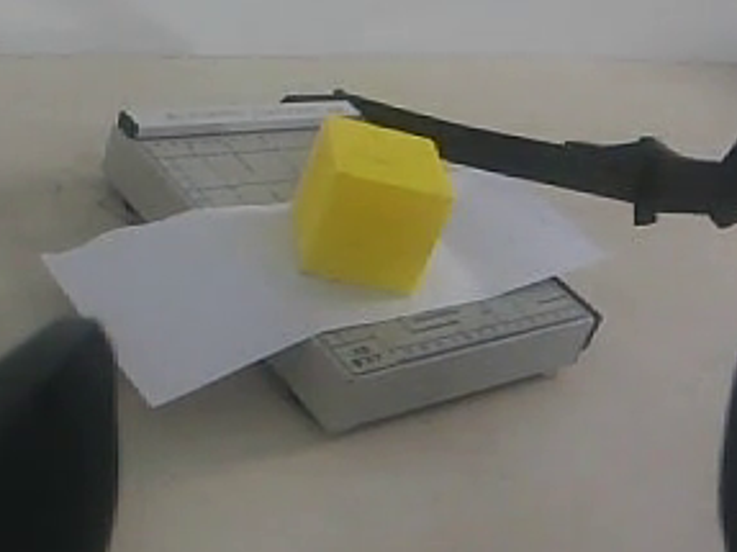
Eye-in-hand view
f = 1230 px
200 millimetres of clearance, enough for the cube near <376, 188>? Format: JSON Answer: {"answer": true}
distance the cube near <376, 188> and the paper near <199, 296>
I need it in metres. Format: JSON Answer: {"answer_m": 0.097}
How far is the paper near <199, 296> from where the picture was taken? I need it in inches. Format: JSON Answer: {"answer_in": 22.6}
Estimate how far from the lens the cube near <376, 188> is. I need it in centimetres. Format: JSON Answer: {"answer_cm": 59.2}
